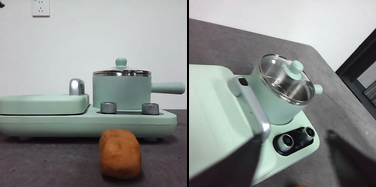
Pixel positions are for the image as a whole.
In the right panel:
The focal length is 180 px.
Q1. The mint-green appliance at [200, 116] within 40 centimeters of the fingers' ends? (yes/no)
A1. yes

